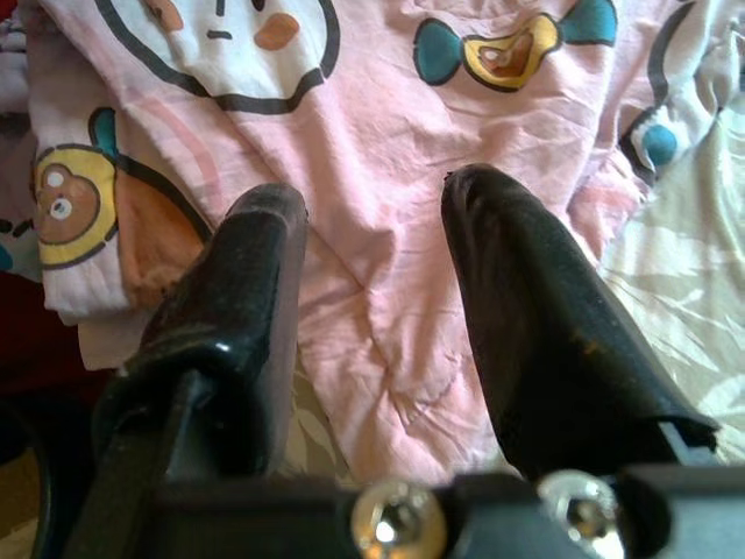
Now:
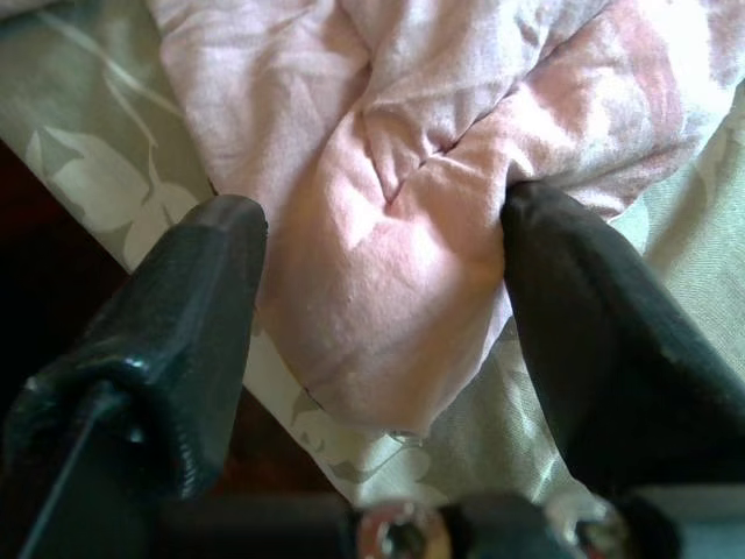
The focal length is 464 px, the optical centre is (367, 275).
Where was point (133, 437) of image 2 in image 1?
on the gripper
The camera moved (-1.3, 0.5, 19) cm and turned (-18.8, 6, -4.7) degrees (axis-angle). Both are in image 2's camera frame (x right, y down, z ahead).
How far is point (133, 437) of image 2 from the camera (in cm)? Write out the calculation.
Same point in image 1: it moves with the camera, so can't triangulate
Depth ≈ 5.7 cm
